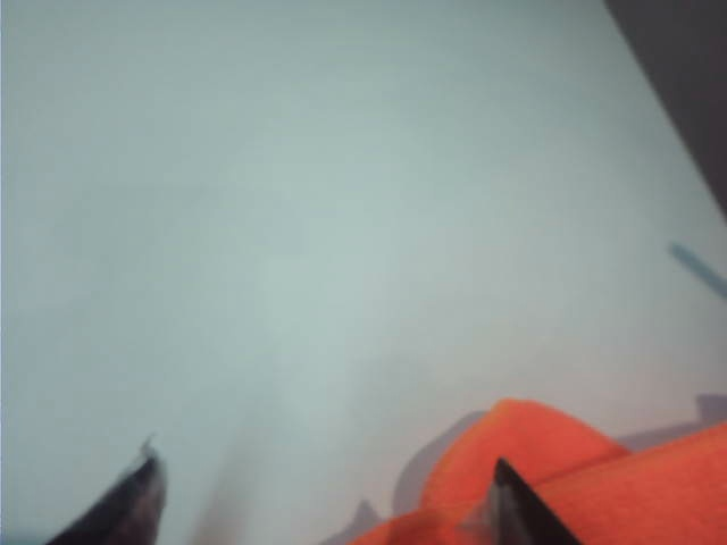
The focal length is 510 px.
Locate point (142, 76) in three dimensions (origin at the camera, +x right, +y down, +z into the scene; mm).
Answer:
(-104, -89, 233)

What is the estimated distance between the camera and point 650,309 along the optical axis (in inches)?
9.91

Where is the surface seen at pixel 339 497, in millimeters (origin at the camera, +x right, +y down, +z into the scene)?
(-9, 61, 140)

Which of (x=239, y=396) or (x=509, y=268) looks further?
(x=509, y=268)

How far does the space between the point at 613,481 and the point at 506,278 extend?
0.097 meters

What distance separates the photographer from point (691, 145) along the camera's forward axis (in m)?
0.428

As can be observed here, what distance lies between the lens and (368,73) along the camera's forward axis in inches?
12.29

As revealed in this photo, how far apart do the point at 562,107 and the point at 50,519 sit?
38.8 centimetres

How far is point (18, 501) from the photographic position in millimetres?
115

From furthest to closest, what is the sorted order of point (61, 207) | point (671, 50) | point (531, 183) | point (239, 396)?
point (671, 50) > point (531, 183) > point (61, 207) > point (239, 396)

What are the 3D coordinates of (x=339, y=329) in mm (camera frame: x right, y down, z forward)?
(-12, 19, 178)

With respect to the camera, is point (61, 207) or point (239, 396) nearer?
point (239, 396)

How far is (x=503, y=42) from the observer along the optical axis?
1.428ft

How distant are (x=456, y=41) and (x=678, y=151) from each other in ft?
0.639

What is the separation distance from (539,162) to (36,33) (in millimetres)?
266

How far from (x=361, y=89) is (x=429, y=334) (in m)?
0.169

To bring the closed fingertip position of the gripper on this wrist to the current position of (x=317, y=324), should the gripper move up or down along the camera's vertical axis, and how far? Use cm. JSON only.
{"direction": "up", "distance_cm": 2.1}

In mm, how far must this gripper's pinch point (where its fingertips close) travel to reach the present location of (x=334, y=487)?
52

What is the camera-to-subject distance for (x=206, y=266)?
0.577 ft

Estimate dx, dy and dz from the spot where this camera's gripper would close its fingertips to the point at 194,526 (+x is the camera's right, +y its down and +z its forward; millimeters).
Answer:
(-33, 23, 29)

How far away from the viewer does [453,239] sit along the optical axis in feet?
0.769

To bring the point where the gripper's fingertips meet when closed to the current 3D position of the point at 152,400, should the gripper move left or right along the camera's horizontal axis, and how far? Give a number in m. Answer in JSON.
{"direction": "left", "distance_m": 0.050}

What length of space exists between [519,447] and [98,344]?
13.1 cm

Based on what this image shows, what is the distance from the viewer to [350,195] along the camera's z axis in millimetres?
228

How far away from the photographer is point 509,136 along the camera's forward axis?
1.058 ft

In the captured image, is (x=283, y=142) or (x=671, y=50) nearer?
(x=283, y=142)

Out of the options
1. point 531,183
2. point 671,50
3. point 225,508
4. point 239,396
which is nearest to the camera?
point 225,508
